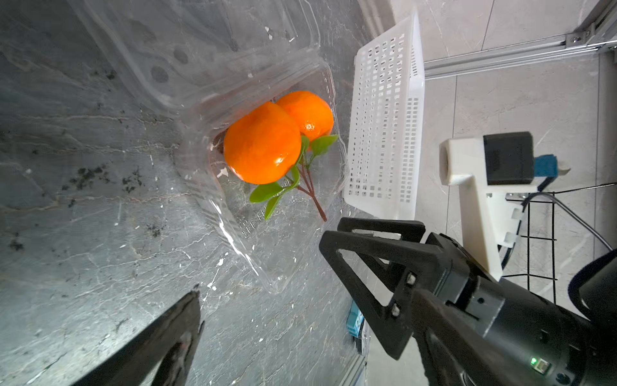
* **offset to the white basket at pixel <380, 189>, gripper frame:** 11 centimetres right, 7 centimetres down, 23 centimetres forward
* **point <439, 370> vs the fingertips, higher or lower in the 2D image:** lower
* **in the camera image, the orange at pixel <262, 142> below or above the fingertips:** above
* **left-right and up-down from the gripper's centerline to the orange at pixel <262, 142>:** 3 centimetres left, 4 centimetres up
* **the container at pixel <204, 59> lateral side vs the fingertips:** left
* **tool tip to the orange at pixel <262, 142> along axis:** 8 centimetres
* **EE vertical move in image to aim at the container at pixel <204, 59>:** up
